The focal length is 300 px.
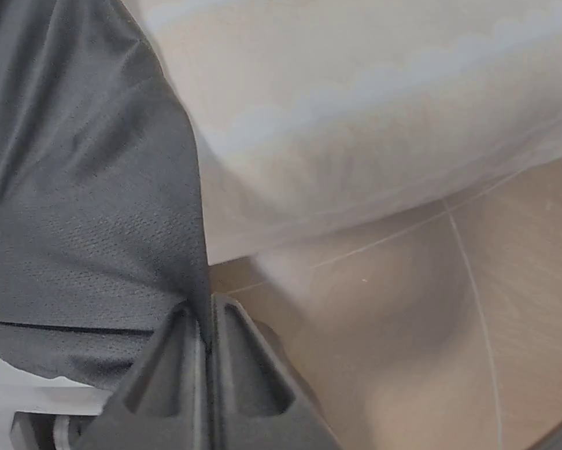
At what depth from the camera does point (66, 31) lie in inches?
4.30

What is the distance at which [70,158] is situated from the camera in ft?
0.369

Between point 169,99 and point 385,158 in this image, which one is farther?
point 385,158

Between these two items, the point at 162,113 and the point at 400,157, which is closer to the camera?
the point at 162,113

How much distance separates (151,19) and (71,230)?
12.1 cm

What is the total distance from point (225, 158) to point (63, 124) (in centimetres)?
8.5

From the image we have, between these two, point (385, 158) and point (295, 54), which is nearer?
point (295, 54)

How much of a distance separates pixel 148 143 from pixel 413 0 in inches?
6.01

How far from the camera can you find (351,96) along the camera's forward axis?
12.9 centimetres

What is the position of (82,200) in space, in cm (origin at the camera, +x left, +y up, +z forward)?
(8.8, 0.7, 11.5)

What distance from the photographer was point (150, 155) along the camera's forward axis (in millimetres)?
114

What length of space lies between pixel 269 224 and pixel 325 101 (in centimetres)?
6.7

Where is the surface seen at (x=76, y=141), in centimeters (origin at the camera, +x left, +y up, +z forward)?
(9.4, 3.5, 11.3)

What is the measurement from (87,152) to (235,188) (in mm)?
70

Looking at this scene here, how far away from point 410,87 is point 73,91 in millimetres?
168

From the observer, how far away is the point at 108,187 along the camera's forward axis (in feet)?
0.375

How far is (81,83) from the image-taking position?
11.4 centimetres

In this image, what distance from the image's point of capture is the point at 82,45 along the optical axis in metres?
0.112

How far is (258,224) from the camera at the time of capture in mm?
158

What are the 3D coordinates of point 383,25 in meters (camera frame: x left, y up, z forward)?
(-0.055, 0.092, 0.126)

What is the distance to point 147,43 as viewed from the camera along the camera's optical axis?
11.3 cm
